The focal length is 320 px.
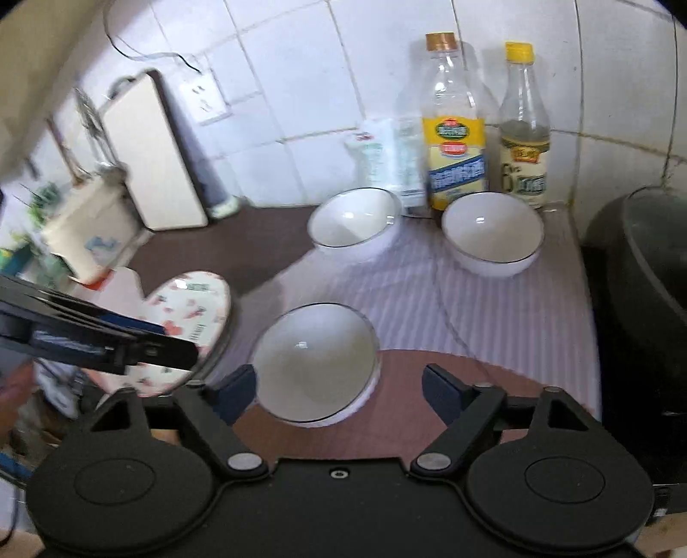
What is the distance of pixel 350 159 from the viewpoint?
477 millimetres

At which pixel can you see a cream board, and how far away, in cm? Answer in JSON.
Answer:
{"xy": [154, 153], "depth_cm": 55.4}

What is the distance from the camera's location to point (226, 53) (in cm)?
37.7

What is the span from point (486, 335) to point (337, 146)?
0.355 m

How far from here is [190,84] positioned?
0.436 m

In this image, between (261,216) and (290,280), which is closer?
(290,280)

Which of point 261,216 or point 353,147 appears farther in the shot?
point 261,216

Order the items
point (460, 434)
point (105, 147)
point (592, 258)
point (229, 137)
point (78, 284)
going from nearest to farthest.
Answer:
point (460, 434), point (592, 258), point (229, 137), point (105, 147), point (78, 284)

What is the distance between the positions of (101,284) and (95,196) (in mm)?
229

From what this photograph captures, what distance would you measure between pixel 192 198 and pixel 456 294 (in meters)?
0.541

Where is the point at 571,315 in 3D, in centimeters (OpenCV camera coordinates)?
(25.5, 2.2, 28.2)

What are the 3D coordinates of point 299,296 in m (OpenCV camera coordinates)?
(-0.051, 0.001, 0.416)

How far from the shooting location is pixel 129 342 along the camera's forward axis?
146 millimetres

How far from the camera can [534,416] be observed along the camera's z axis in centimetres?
6.9

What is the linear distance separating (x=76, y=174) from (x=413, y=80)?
1.073 meters

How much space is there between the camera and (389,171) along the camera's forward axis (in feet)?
1.387

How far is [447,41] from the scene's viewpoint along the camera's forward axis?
0.247 metres

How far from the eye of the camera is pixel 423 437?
0.256 meters
